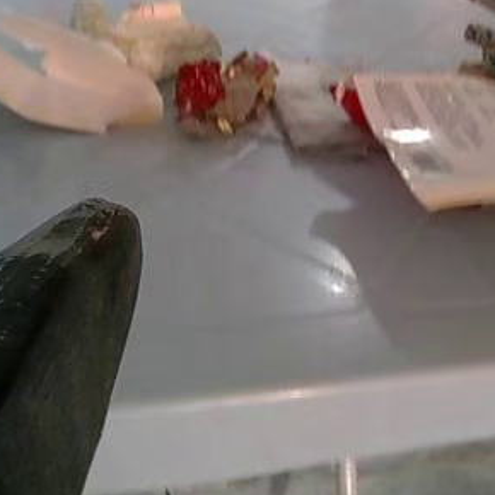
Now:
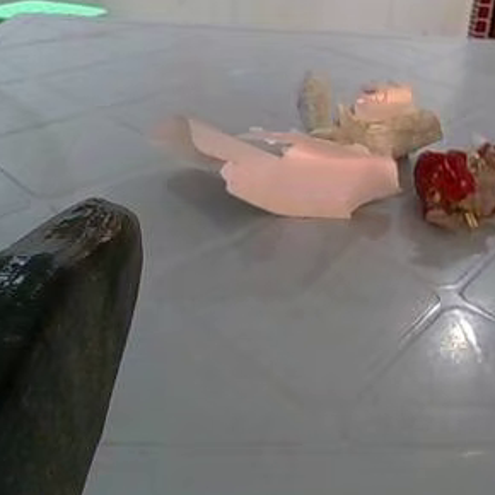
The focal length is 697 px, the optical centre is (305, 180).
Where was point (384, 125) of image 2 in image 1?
[152, 40]
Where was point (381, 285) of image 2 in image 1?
[112, 191]
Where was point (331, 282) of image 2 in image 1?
[61, 191]
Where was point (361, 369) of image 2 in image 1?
hidden
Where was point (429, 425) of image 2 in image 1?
hidden
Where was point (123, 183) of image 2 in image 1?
out of view
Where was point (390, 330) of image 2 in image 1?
hidden
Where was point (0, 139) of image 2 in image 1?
out of view
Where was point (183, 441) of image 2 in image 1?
out of view
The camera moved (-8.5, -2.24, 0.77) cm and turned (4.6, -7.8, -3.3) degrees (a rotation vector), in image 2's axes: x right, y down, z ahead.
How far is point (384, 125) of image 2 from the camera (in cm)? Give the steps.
Match in image 1: (152, 40)
Lens distortion: small
Without the rotation = (152, 40) rotated by (-4.6, 7.8, 3.3) degrees = (257, 94)
Shift in x = 257 - 384 = -127 px
Pixels from centre = 257 - 305 = -48 px
Depth = (focal length × move right - pixels from centre × move ahead) / shift = (697 × (-8.5) - (-48) × 0.77) / (-127) = (-5924.5 - (-36.96)) / (-127) = -5887.54 / (-127) = 46.4 cm
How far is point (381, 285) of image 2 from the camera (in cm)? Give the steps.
Match in image 1: (112, 191)
Lens distortion: small
Without the rotation = (112, 191) rotated by (-4.6, 7.8, 3.3) degrees = (209, 238)
Shift in x = 209 - 381 = -172 px
Pixels from centre = 209 - 305 = -96 px
Depth = (focal length × move right - pixels from centre × move ahead) / shift = (697 × (-8.5) - (-96) × 0.77) / (-172) = (-5924.5 - (-73.92)) / (-172) = -5850.58 / (-172) = 34.0 cm
